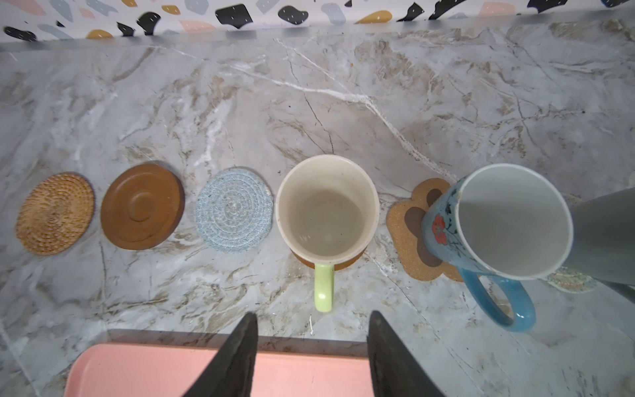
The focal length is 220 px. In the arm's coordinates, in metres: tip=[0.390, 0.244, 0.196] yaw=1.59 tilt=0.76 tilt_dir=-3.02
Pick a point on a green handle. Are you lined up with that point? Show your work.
Green handle: pixel (325, 272)
Spot straight below the gripper: (321, 298)
Error right in the image ≈ 0.003 m
Error up in the image ≈ 0.018 m
Image right, in the arm's axes = (cos(yaw), sin(yaw)) = (cos(1.59), sin(1.59)) = (-0.019, 1.000)
Image up, in the arm's axes = (-sin(yaw), cos(yaw)) = (-1.000, -0.019)
Move = error right × image right + error up × image up = 0.003 × (-0.019, 1.000) + 0.018 × (-1.000, -0.019) = (-0.018, 0.003) m
Target = tip + move = (0.390, 0.244) + (-0.018, 0.003) = (0.372, 0.247) m
Length of the move = √((-0.018)² + 0.003²) = 0.018 m
Lined up (within 0.02 m)? 0.018 < 0.02, so yes
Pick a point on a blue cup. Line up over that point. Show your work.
Blue cup: pixel (523, 228)
Spot straight below the gripper: (321, 298)
Error right in the image ≈ 0.175 m
Error up in the image ≈ 0.050 m
Image right, in the arm's axes = (cos(yaw), sin(yaw)) = (cos(1.59), sin(1.59)) = (-0.019, 1.000)
Image up, in the arm's axes = (-sin(yaw), cos(yaw)) = (-1.000, -0.019)
Move = error right × image right + error up × image up = 0.175 × (-0.019, 1.000) + 0.050 × (-1.000, -0.019) = (-0.053, 0.174) m
Target = tip + move = (0.390, 0.244) + (-0.053, 0.174) = (0.337, 0.418) m
Length of the move = √((-0.053)² + 0.174²) = 0.182 m
Already lined up (within 0.02 m)? 0.182 ≥ 0.02, so no
